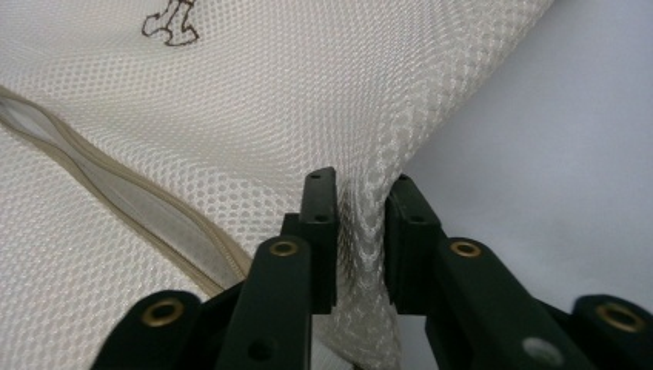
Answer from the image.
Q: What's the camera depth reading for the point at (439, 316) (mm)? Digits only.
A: 68
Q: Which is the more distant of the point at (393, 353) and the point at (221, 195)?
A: point at (221, 195)
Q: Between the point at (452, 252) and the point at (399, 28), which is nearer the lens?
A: point at (452, 252)
